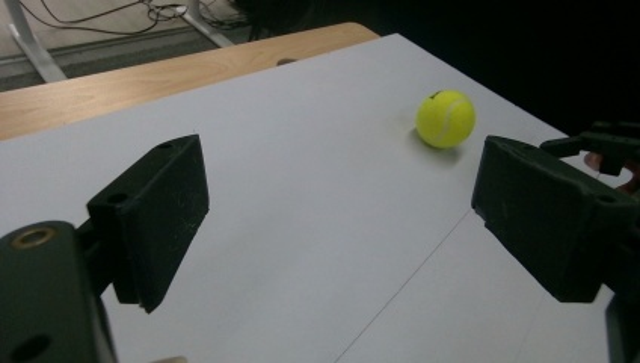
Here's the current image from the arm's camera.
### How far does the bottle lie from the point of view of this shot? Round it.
This photo doesn't show any bottle.

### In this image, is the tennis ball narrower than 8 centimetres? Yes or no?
yes

